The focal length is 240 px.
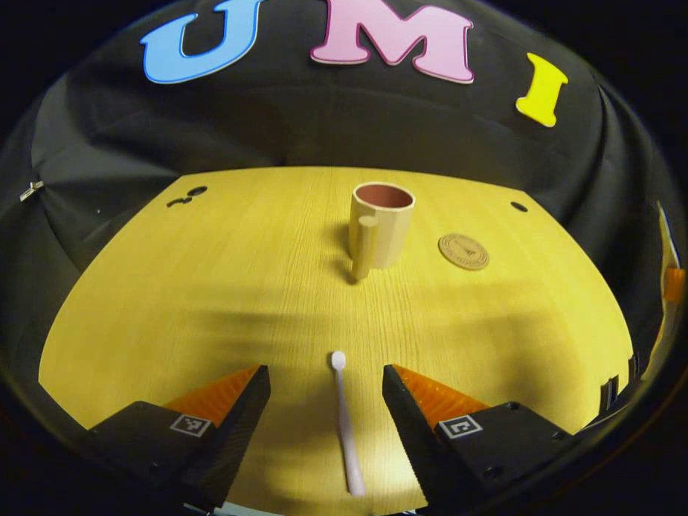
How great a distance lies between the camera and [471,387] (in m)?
0.190

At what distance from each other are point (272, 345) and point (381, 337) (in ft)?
0.377

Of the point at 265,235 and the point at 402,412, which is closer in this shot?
the point at 402,412

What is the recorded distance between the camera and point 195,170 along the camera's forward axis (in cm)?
54.6

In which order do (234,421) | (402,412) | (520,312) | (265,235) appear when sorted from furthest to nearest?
(265,235)
(520,312)
(402,412)
(234,421)

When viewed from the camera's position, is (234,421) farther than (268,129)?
No

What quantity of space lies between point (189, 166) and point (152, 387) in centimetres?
63.9

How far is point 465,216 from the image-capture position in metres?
0.446

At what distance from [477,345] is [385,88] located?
1.842 feet

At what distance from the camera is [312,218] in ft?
1.326

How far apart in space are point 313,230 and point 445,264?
21.6 centimetres

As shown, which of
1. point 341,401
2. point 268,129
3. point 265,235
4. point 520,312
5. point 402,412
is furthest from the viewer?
point 268,129

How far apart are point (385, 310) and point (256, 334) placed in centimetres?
14.9

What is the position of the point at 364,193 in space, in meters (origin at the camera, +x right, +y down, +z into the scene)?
(0.027, -0.097, 0.304)

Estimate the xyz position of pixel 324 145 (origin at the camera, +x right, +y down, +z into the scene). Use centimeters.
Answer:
(-4.3, -31.7, 52.8)

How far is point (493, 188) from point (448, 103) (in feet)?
1.078

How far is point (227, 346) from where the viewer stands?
0.704 ft

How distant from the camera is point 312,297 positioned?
27.6 cm

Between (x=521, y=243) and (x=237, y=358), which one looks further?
(x=521, y=243)

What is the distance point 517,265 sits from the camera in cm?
34.2

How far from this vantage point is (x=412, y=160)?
1.842ft

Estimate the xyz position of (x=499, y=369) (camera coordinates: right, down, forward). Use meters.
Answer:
(0.181, 0.141, 0.202)

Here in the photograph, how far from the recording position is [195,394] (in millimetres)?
87
